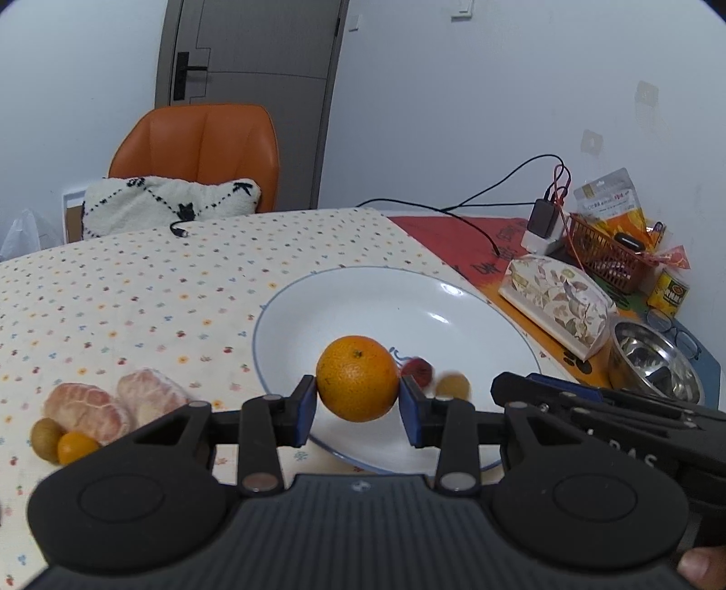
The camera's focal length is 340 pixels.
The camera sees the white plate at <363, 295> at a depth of 11.5 inches.
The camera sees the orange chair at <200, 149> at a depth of 29.4 inches.
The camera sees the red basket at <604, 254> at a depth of 20.5 inches.
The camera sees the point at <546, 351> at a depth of 11.6 inches.
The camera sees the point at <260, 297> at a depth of 11.9 inches.
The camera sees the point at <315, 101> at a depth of 58.1 inches.
